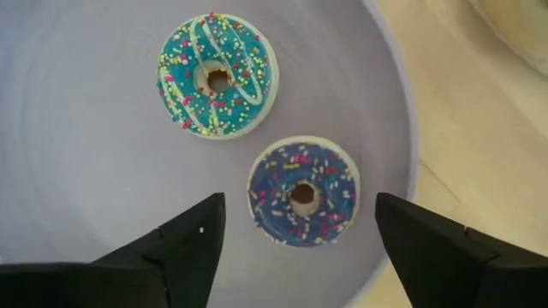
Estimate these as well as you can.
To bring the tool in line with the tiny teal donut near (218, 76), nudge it left.
